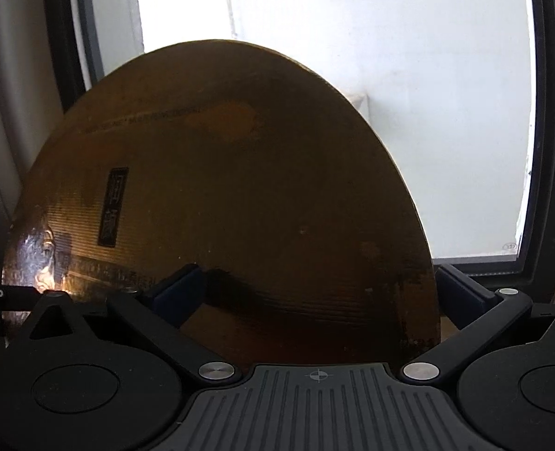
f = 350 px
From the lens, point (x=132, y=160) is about 0.16 m away.
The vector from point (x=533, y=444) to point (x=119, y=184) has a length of 0.19 m.
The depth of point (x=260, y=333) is 0.12 m.
